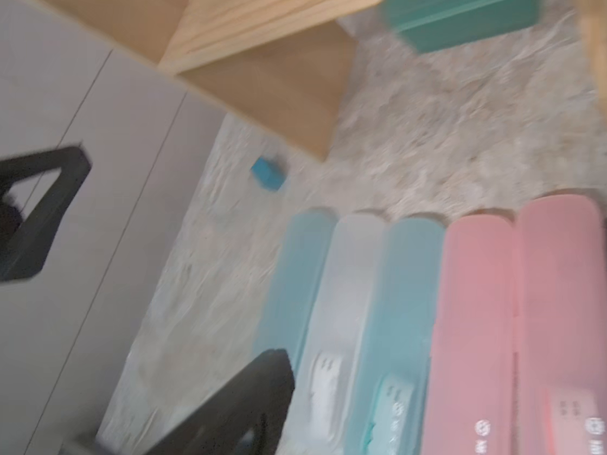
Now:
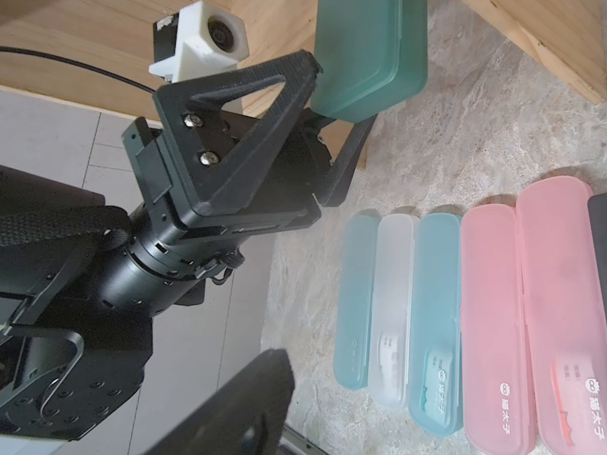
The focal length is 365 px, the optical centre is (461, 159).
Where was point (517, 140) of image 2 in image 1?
[519, 155]
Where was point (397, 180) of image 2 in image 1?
[365, 179]
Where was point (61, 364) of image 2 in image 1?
moved
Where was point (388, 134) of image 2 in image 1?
[362, 129]
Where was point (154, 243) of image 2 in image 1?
moved
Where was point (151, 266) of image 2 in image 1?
moved
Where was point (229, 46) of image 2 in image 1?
moved
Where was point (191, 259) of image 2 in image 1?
moved
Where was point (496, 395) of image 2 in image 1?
[469, 435]
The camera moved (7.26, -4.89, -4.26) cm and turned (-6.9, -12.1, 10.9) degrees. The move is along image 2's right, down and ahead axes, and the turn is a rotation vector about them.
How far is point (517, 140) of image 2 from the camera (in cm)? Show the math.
In image 1: (519, 155)
Lens distortion: small
Corrected for the turn = (519, 155) rotated by (6.9, 12.1, -10.9) degrees = (596, 90)
Parallax in x = 596 - 517 = 79 px
Pixels from centre = 596 - 461 = 135 px
Depth = (focal length * move right - pixels from centre * move ahead) / parallax = (365 * 7.26 - 135 * (-4.26)) / 79 = (2649.9 - (-575.1)) / 79 = 3225 / 79 = 40.8 cm
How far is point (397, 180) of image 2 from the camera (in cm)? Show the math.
In image 1: (365, 179)
Lens distortion: small
Corrected for the turn = (365, 179) rotated by (6.9, 12.1, -10.9) degrees = (445, 145)
Parallax in x = 445 - 397 = 48 px
Pixels from centre = 445 - 461 = -16 px
Depth = (focal length * move right - pixels from centre * move ahead) / parallax = (365 * 7.26 - (-16) * (-4.26)) / 48 = (2649.9 - 68.16) / 48 = 2581.74 / 48 = 53.8 cm
